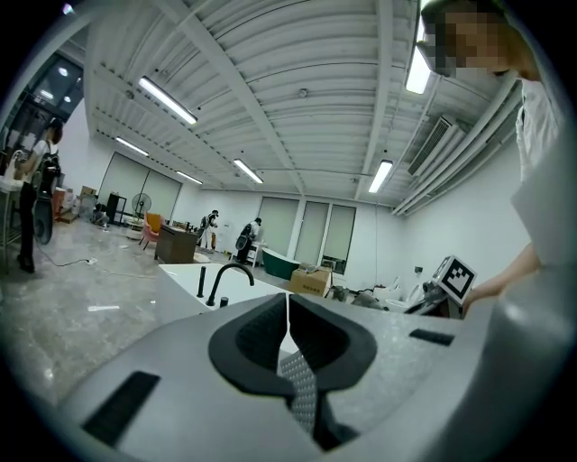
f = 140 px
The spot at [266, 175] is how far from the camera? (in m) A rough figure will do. Approximately 4.1 meters.
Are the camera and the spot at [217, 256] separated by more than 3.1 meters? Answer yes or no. Yes.
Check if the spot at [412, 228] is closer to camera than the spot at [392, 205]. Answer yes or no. Yes.
